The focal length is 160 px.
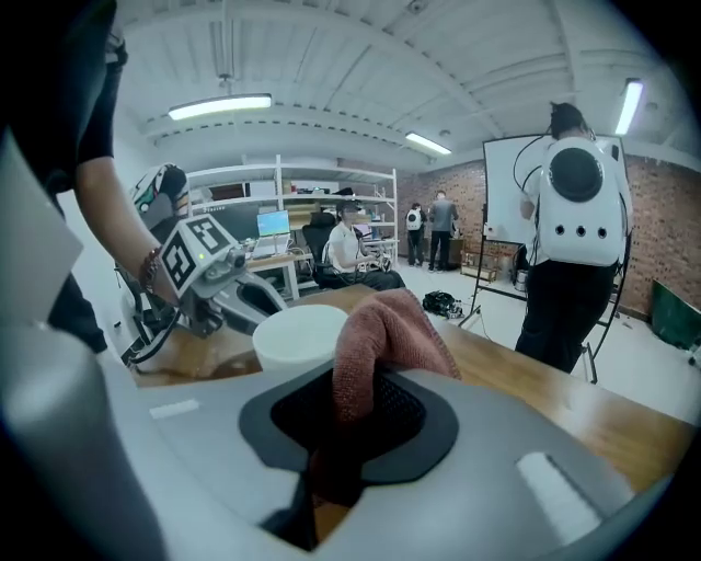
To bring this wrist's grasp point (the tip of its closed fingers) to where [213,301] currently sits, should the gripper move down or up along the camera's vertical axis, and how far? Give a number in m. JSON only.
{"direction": "up", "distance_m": 0.025}

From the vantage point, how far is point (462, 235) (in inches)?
128.02

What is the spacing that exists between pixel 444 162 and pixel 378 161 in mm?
1626

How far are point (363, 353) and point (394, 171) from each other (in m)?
3.35

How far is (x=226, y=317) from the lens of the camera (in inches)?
6.48

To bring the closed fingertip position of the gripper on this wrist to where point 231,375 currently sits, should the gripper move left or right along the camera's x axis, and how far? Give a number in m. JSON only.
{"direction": "left", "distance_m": 0.172}

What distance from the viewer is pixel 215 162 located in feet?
7.49

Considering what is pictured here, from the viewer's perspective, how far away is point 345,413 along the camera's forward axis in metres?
0.08

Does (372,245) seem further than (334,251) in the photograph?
Yes

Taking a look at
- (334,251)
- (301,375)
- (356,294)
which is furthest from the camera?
(334,251)

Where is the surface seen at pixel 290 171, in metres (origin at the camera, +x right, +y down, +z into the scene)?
(-0.882, -1.512, 2.037)

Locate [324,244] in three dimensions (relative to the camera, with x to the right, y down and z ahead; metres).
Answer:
(-0.298, -0.349, 1.717)

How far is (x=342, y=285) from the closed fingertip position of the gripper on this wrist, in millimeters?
1408

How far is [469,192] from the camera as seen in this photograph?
9.558ft

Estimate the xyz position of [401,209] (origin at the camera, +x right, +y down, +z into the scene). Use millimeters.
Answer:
(1406, -1971, 4496)

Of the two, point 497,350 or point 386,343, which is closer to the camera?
point 386,343

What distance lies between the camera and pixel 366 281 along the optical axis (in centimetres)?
138.7

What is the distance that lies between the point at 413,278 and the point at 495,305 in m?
1.47

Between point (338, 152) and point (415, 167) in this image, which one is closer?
point (338, 152)

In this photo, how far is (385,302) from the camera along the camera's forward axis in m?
0.11

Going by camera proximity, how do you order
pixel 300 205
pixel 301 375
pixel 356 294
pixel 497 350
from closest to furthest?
pixel 301 375
pixel 497 350
pixel 356 294
pixel 300 205

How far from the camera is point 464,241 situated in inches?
126.99

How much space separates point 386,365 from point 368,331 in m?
0.03

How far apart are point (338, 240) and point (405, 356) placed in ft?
4.83

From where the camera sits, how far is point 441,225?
3.11 meters

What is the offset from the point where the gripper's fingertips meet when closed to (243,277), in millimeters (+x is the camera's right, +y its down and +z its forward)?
(-152, -53, 109)

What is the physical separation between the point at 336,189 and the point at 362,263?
295.7cm
